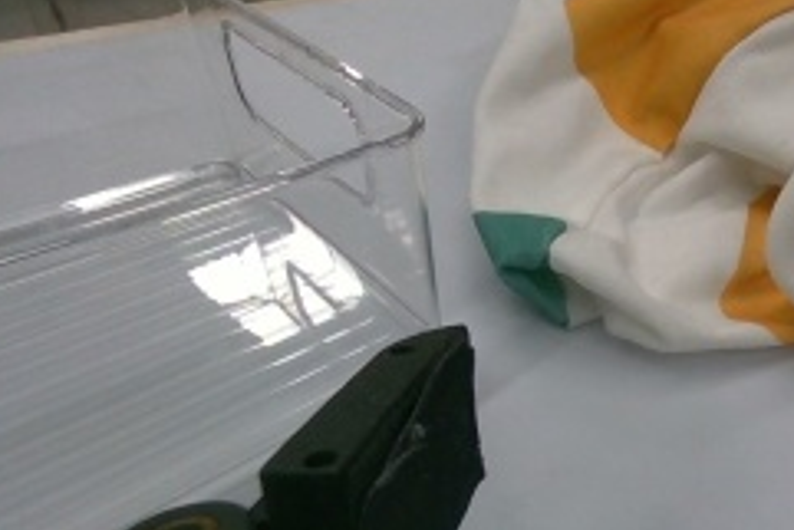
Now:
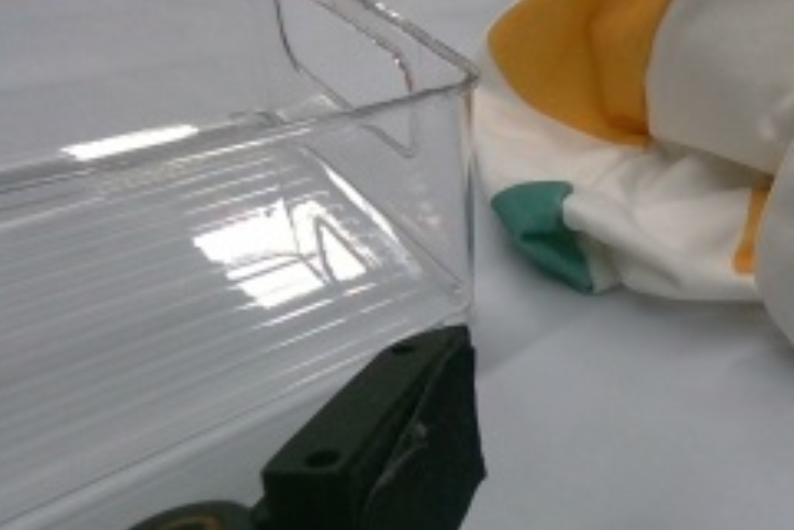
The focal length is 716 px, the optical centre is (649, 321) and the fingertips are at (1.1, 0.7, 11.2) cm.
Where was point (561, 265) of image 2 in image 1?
[539, 299]
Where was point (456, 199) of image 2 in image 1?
[418, 244]
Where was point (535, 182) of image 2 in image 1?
[518, 213]
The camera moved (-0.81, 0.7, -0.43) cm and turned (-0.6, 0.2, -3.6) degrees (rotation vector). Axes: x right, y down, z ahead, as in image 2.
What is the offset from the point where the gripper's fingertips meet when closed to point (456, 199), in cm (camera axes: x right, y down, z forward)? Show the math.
Same point in image 1: (418, 244)
Lens distortion: small
Without the rotation = (418, 244) rotated by (0.6, -0.2, 3.6) degrees = (420, 222)
Shift in x = 420 - 456 = -36 px
Pixels from centre = 420 - 649 = -229 px
Depth = (focal length * move right - pixels from centre * move ahead) / shift = (716 * (-0.81) - (-229) * (-0.43)) / (-36) = (-579.96 - 98.47) / (-36) = -678.43 / (-36) = 18.8 cm
Right of the camera = (x - centre x) * depth / focal length = (456 - 649) * 18.8 / 716 = -5.1 cm
Down from the camera = (y - centre y) * depth / focal length = (199 - 321) * 18.8 / 716 = -3.2 cm
From the fingertips = (right, down, depth) - fingertips = (-5.1, -3.2, 18.8) - (1.1, 0.7, 11.2) = (-6.2, -3.9, 7.6) cm
Between the fingers? no
